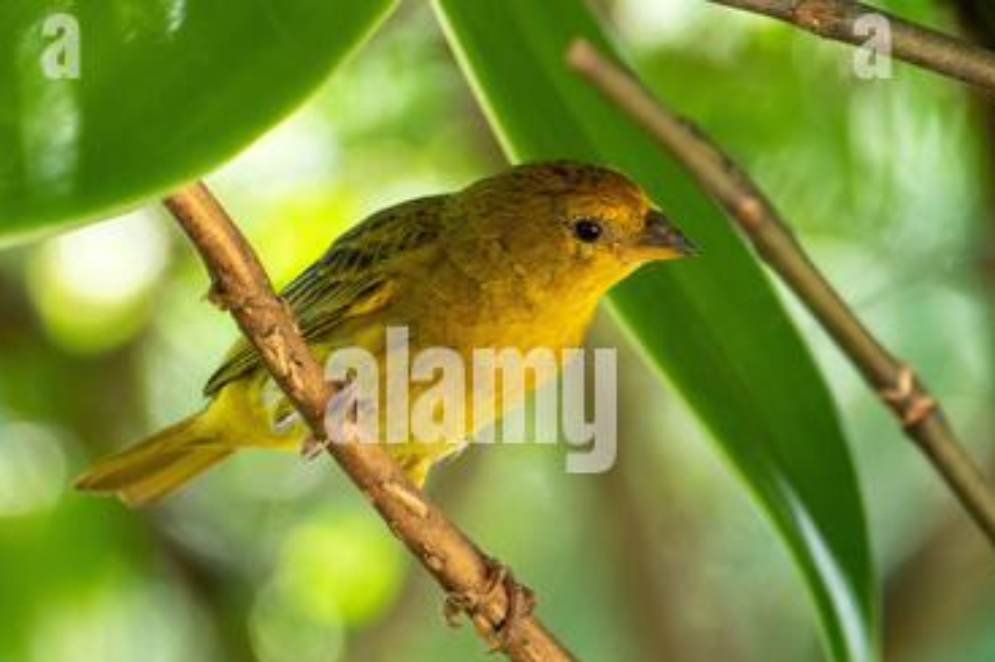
the yellow bird width: 46mm
camera depth of the yellow bird: 604mm
